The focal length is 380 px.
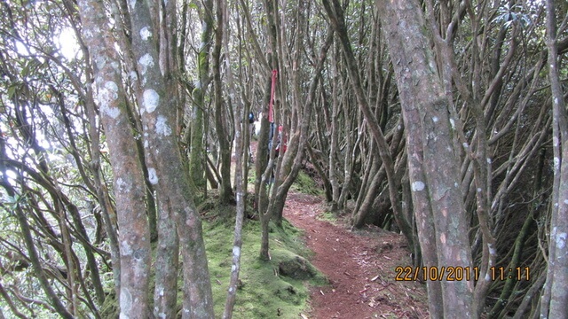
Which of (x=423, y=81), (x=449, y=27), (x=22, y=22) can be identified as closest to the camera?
(x=423, y=81)

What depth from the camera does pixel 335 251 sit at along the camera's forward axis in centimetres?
645

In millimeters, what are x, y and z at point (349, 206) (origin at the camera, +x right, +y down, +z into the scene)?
(1486, 1081, 8719)

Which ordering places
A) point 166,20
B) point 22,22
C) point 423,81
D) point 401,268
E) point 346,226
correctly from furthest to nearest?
point 346,226 → point 401,268 → point 22,22 → point 166,20 → point 423,81

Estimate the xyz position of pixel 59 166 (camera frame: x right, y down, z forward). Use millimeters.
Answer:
(-3663, 109, 6258)

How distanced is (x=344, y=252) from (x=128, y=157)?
16.0 feet

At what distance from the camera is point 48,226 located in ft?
15.9

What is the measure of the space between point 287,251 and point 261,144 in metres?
1.53

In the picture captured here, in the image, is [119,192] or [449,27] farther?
[449,27]

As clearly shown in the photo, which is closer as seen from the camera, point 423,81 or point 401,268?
point 423,81

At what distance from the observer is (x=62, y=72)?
4988 mm

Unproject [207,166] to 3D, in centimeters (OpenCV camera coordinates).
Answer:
(-128, 11, 640)

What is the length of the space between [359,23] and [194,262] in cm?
746

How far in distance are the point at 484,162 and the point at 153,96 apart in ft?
10.0

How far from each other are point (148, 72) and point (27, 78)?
9.72 ft

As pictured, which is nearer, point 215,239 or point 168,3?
point 168,3

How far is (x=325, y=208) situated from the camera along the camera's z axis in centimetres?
873

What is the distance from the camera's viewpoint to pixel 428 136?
6.79ft

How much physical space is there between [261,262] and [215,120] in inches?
80.9

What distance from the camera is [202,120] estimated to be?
5.98 meters

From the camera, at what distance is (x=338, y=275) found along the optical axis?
5.63m

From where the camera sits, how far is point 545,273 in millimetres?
3996

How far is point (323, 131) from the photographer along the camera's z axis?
12.1 meters
